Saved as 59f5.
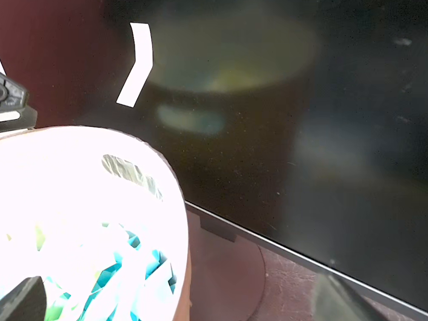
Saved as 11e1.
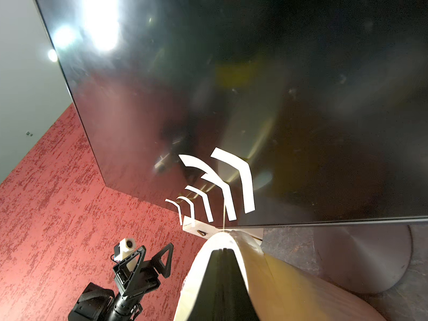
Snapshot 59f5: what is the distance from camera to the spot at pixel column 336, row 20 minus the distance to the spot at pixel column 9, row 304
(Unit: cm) roughly 9.8 cm
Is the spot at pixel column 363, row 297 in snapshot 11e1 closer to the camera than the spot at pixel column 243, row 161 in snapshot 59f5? no
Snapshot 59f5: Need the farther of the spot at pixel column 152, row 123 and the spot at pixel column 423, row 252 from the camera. the spot at pixel column 152, row 123
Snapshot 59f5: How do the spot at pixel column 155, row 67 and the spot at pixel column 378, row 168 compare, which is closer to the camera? the spot at pixel column 378, row 168
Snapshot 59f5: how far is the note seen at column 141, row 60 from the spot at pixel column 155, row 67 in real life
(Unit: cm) roughly 1.6 cm
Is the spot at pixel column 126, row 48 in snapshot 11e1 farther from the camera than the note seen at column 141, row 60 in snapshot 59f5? no
